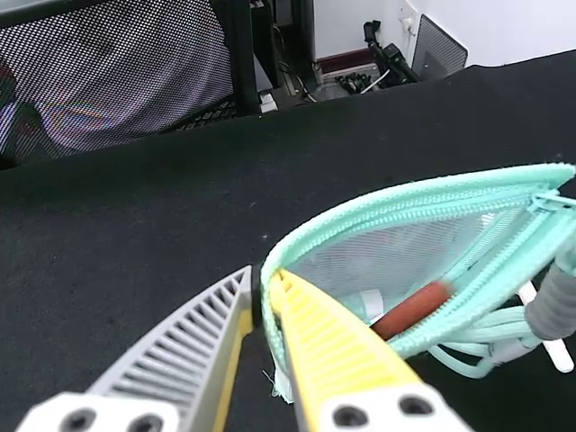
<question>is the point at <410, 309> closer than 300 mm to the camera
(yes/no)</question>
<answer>Yes</answer>
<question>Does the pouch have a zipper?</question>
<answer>Yes, a zipper runs along its opening.</answer>
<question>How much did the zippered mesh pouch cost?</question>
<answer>The photo can't show what the pouch cost.</answer>
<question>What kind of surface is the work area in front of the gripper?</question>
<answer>It is a flat surface that looks black.</answer>
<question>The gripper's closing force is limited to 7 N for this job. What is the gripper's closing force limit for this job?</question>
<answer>7 N</answer>
